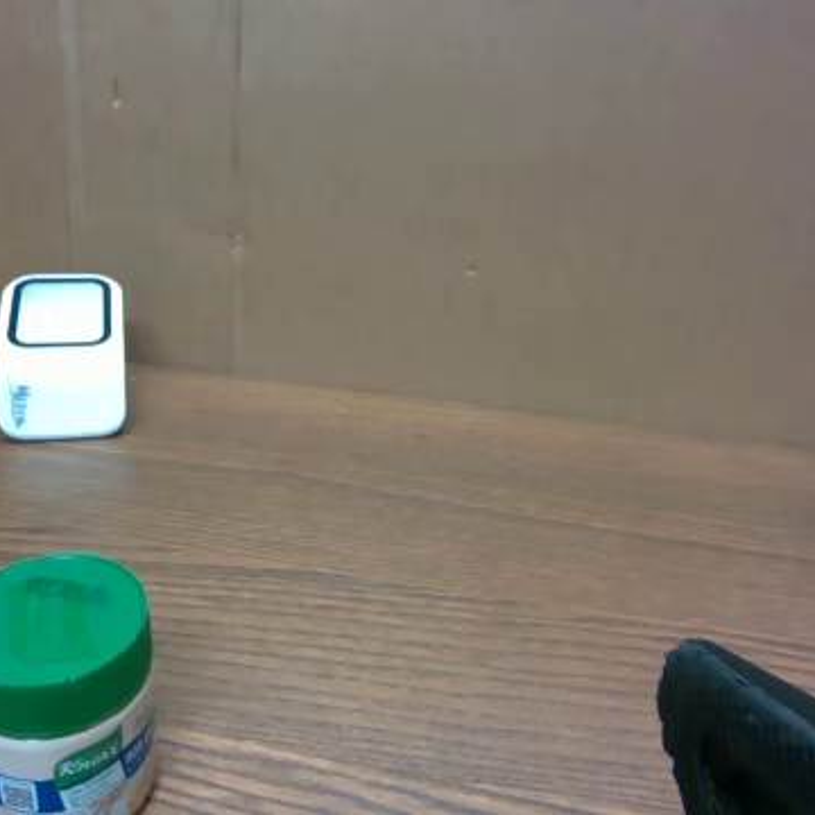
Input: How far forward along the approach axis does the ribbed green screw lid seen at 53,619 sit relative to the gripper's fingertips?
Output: around 12.2 cm
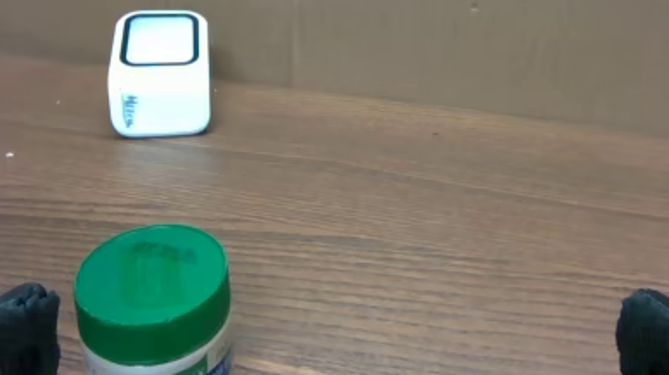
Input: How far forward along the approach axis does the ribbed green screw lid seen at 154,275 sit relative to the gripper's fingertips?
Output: around 12.2 cm
